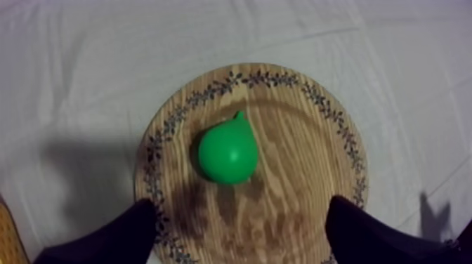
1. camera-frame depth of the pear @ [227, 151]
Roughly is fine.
about 31 centimeters
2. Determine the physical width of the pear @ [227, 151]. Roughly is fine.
about 7 centimeters
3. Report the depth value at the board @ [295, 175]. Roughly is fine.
about 36 centimeters
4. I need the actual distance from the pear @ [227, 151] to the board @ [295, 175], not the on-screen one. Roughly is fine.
about 11 centimeters
